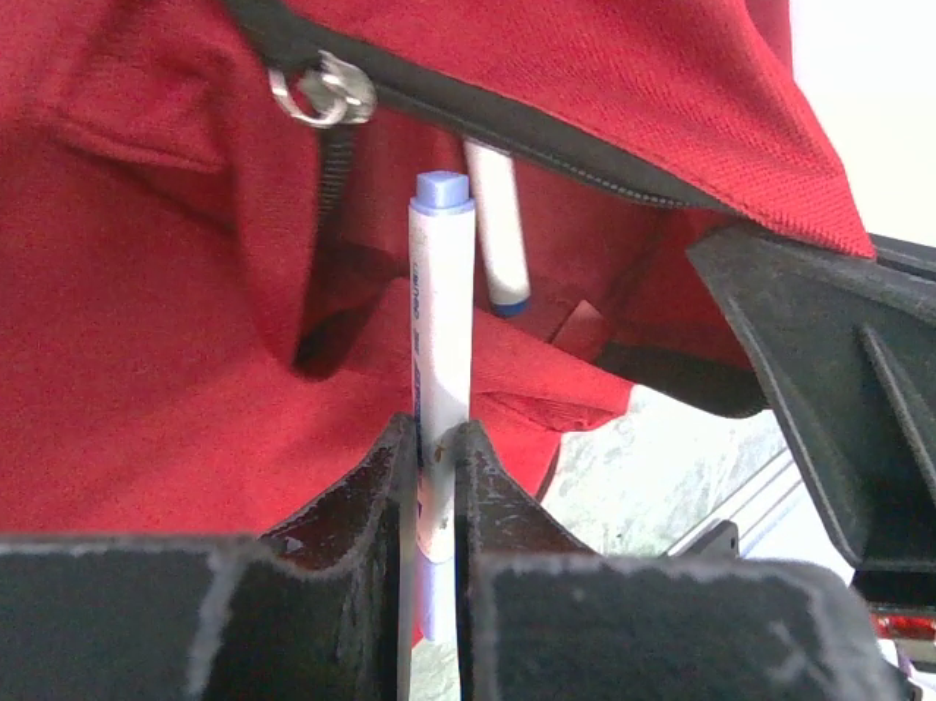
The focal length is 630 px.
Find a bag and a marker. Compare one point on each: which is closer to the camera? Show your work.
Bag: at (131, 357), depth ≈ 19.1 cm
Marker: at (441, 204), depth ≈ 11.4 cm
Depths: 11.4 < 19.1
Answer: marker
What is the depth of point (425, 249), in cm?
11.7
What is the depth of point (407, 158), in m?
0.210
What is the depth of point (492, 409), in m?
0.239
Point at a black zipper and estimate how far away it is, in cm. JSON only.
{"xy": [421, 92], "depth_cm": 11.0}
